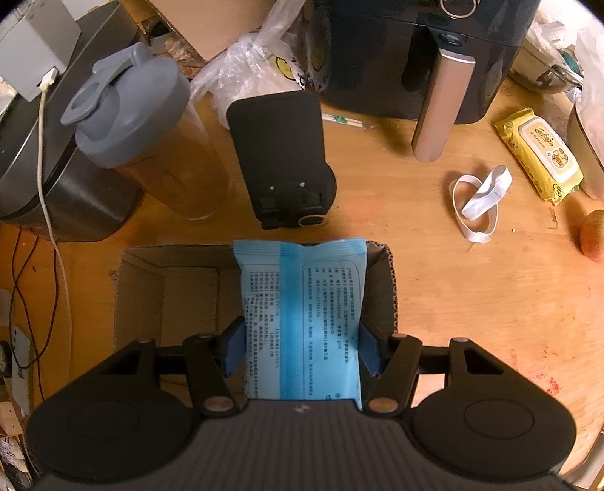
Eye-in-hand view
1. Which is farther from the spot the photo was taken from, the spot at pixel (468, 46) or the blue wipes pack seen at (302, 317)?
spot at pixel (468, 46)
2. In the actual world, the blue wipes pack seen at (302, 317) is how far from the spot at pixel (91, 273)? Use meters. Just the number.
0.334
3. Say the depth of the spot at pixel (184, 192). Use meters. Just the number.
0.230
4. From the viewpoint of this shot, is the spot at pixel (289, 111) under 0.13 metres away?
No.
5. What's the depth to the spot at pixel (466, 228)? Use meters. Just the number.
0.262
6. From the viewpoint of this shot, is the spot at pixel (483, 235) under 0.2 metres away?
No.
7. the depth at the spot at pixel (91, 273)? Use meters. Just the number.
0.303
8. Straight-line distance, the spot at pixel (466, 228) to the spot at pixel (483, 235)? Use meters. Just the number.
0.022
